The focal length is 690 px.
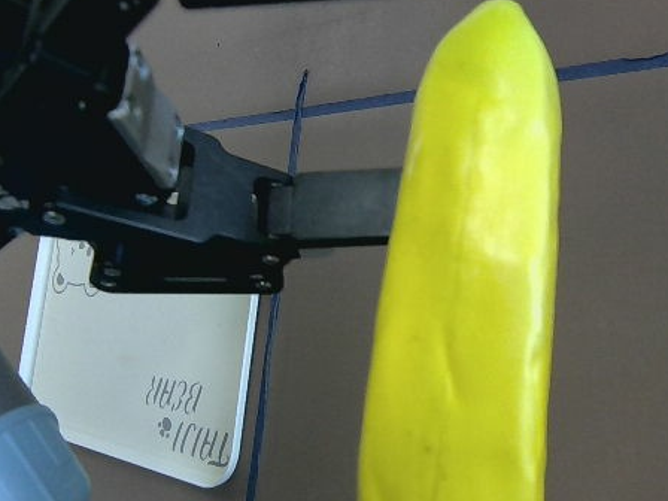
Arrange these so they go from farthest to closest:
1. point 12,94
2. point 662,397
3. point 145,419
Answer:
point 145,419, point 662,397, point 12,94

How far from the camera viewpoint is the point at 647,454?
0.389 m

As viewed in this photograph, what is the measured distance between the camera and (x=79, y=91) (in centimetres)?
16.9

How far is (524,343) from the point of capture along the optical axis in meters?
0.123

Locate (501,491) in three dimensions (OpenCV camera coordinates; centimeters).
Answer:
(2.9, 4.2, 11.8)

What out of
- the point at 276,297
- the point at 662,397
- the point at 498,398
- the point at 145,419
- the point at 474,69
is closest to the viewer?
the point at 498,398

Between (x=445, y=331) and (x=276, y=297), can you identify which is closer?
(x=445, y=331)

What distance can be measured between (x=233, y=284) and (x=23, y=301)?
73.1 cm

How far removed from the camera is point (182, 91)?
0.742 m

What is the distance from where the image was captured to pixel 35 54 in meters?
0.159

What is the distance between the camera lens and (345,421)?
536mm

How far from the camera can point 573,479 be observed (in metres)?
0.415

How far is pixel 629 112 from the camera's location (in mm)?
429

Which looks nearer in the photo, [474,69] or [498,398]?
[498,398]

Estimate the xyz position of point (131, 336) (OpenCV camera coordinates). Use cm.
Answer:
(-20.8, 8.9, 72.6)

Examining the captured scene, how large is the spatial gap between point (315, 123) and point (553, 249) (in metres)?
0.492

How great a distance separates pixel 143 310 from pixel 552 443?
1.467ft

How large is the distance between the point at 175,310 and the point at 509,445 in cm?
59.9

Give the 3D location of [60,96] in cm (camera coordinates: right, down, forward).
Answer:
(-6.5, -3.7, 17.0)

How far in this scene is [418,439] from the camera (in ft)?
0.409

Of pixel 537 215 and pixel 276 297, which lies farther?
pixel 276 297

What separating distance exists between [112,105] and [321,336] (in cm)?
40.7

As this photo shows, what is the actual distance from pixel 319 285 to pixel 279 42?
0.792 ft
